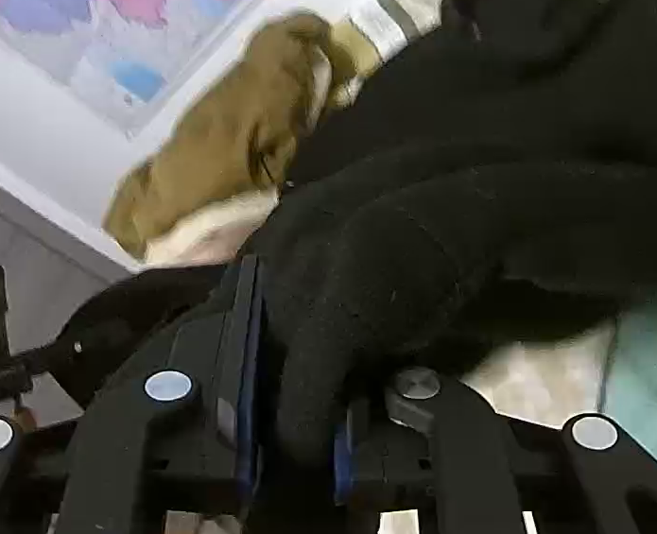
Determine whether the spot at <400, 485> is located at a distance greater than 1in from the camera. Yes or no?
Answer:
yes
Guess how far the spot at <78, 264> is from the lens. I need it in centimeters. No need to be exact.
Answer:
178cm
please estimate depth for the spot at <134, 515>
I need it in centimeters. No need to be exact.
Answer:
6cm
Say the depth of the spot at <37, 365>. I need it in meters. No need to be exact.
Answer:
0.37m
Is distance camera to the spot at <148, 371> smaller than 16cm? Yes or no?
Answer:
yes
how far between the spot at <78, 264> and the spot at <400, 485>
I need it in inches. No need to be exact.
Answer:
74in
